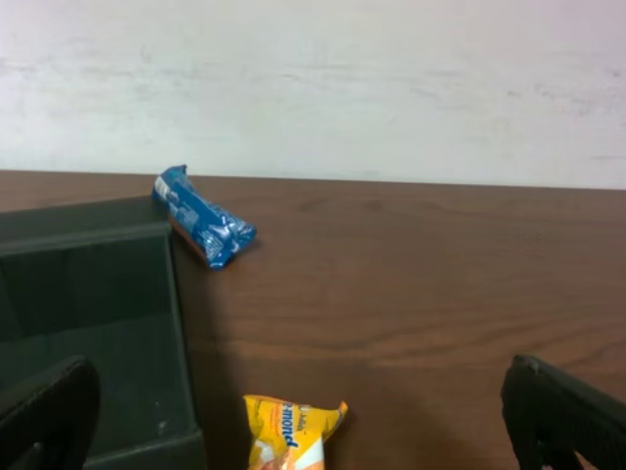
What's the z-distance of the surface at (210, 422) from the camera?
I'd estimate 271 mm.
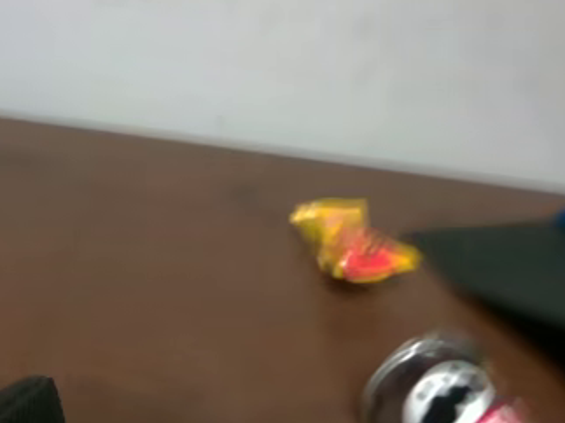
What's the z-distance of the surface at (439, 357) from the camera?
I'd estimate 298 mm.
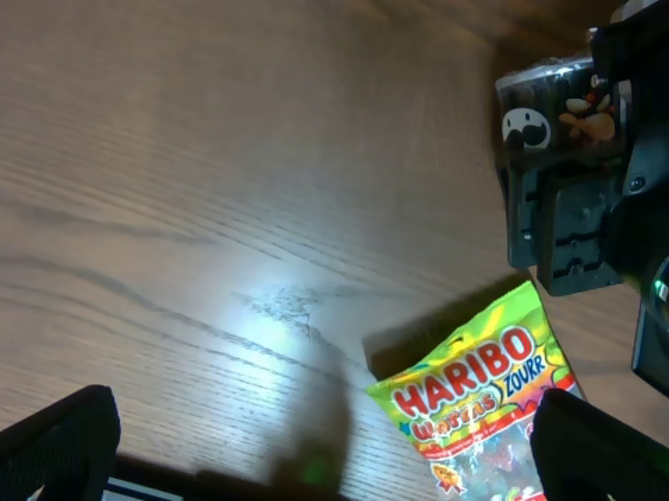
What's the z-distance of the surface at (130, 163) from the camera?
I'd estimate 329 mm.
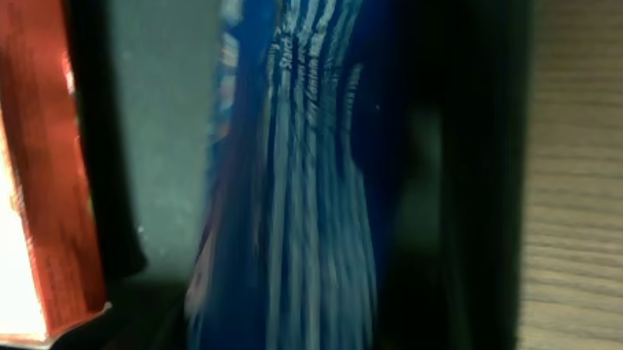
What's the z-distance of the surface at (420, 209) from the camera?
I'd estimate 149 mm.
